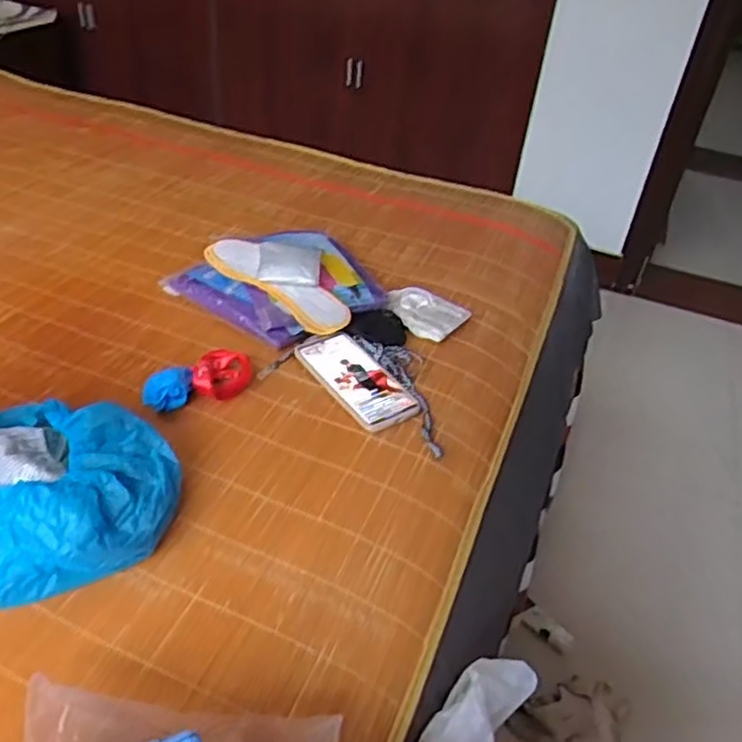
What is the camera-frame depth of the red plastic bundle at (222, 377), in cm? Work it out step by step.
Opposite edges: (191, 374), (253, 374)
True span across the view: about 7.4 cm
Span in pixels = 253 - 191 = 62 px
Focal length: about 700 px
Depth = focal length * true span / span in pixels = 700 * 7.4 / 62 = 83.5 cm
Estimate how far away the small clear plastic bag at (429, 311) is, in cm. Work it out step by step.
Opposite edges: (387, 294), (458, 328)
True span across the view: about 11.3 cm
Span in pixels = sqrt((458 - 387)^2 + (328 - 294)^2) = 79 px
Depth = focal length * true span / span in pixels = 700 * 11.3 / 79 = 100.1 cm
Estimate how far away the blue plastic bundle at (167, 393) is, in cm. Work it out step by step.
Opposite edges: (141, 390), (192, 390)
True span across the view: about 5.7 cm
Span in pixels = 192 - 141 = 51 px
Depth = focal length * true span / span in pixels = 700 * 5.7 / 51 = 78.2 cm
